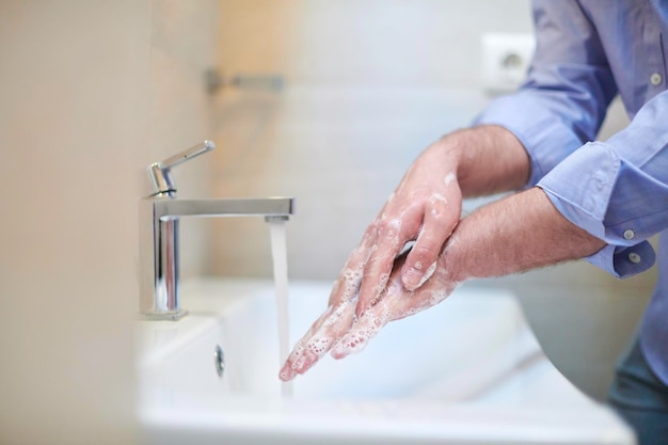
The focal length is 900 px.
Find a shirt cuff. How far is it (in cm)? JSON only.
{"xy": [591, 207], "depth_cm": 77.5}
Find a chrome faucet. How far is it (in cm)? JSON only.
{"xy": [167, 231], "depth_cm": 87.5}
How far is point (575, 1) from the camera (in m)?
1.019
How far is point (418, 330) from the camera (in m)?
1.093
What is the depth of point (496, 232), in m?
0.809
